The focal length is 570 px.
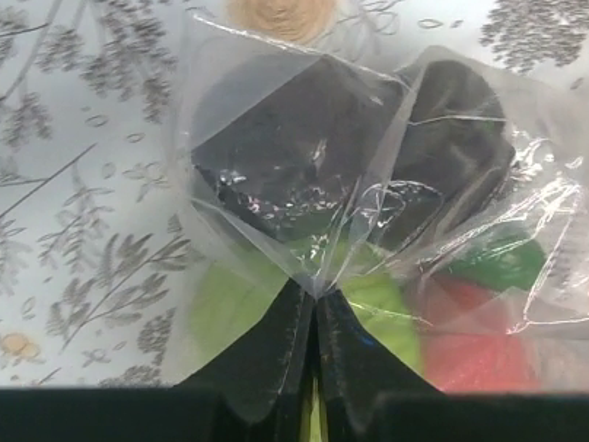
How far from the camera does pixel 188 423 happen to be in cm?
3.3

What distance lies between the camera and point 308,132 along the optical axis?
0.205 m

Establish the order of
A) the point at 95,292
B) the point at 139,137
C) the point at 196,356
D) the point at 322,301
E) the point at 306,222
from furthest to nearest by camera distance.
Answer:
the point at 196,356
the point at 95,292
the point at 139,137
the point at 306,222
the point at 322,301

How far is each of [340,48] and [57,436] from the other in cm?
21.0

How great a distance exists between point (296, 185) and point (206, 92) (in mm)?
55

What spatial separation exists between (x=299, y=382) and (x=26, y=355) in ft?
0.749

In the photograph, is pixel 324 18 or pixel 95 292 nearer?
pixel 324 18

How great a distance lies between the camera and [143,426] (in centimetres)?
3.2

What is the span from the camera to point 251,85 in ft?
0.700

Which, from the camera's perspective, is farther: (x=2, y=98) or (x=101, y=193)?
(x=101, y=193)

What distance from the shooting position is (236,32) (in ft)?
0.699

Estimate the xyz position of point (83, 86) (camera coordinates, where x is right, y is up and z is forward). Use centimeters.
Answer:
(-7.9, 5.0, 21.6)

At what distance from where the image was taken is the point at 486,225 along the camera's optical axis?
228 mm

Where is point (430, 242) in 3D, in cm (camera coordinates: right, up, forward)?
(5.2, -0.8, 21.4)

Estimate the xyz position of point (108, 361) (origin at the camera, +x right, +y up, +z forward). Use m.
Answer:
(-0.088, -0.067, 0.276)

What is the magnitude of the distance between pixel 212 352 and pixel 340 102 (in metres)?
0.142

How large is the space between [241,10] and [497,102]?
0.111 meters

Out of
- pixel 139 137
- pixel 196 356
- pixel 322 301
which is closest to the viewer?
pixel 322 301

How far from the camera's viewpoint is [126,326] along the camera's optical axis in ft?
0.879

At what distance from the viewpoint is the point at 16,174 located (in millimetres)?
228

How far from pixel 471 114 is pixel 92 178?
0.154m

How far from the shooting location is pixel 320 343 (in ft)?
0.335
